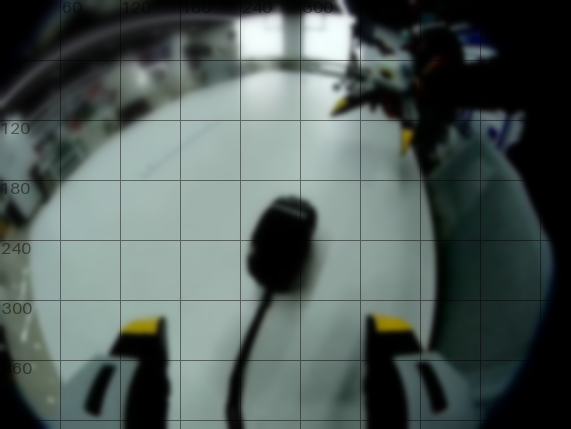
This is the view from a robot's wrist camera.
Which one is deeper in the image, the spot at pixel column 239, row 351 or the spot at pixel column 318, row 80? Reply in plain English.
It would be the spot at pixel column 318, row 80.
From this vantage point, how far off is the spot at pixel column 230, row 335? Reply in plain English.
Estimated at 16.9 cm.
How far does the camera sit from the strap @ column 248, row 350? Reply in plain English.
15.7 cm from the camera.
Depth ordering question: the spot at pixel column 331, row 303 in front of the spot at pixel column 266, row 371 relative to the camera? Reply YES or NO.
NO
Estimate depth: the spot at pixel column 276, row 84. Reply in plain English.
Roughly 75.8 cm.
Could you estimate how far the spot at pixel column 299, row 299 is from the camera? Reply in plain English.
Maybe 19.2 cm.
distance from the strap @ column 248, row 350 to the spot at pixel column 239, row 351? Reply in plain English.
Just about 1.2 cm.
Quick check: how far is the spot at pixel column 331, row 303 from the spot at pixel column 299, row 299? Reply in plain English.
My estimate is 3.7 cm.
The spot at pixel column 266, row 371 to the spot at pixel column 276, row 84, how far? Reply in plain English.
Close to 104.8 cm.
